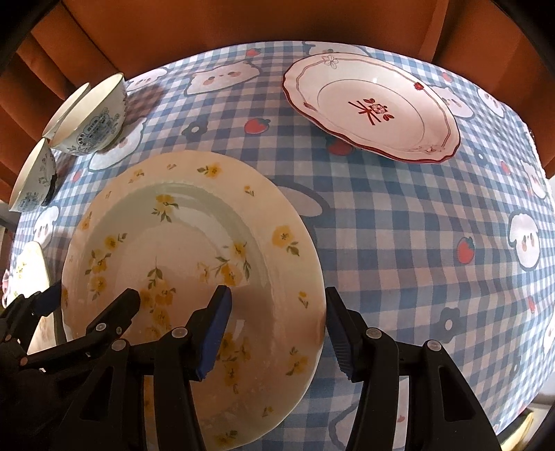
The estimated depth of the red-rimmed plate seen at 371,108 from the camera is 6.6 inches.
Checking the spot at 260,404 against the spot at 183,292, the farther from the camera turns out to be the spot at 183,292.
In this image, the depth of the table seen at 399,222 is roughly 5.5 inches.
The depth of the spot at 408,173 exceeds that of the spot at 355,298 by 1.0 inches.
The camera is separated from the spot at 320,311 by 3.7 inches.
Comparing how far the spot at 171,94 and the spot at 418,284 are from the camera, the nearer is the spot at 418,284.
